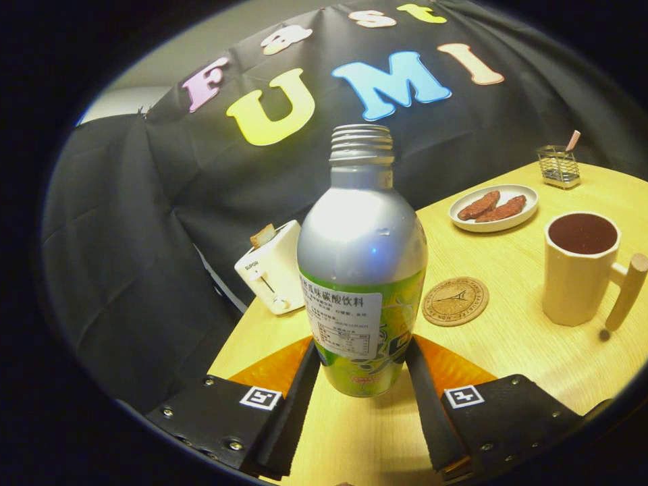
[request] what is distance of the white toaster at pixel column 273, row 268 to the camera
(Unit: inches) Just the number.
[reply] 15.4
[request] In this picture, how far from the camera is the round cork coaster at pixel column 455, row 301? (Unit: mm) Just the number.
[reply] 243
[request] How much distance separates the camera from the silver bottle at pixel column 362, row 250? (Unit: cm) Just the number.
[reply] 7.6
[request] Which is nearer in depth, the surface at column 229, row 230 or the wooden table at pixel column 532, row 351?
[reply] wooden table at pixel column 532, row 351
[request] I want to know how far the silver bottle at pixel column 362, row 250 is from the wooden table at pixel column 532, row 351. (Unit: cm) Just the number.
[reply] 21.8
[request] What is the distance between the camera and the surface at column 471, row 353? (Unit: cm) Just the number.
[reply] 16.5
